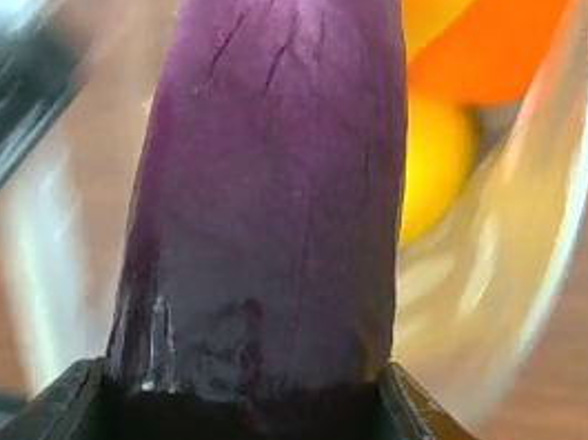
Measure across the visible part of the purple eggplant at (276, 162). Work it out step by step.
Real size ≈ 4.1 cm
Endpoints: (146, 142), (402, 182)
Size in the image = √((402 - 146)² + (182 - 142)²) = 259 px
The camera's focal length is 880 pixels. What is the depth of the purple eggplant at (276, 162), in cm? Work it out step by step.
Depth = focal length · real size / size in the image = 880 · 4.1 / 259 = 13.9 cm
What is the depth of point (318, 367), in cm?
12.6
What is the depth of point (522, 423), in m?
0.388
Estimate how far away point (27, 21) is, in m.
0.146
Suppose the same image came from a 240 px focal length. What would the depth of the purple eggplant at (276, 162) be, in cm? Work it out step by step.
Depth = focal length · real size / size in the image = 240 · 4.1 / 259 = 3.8 cm
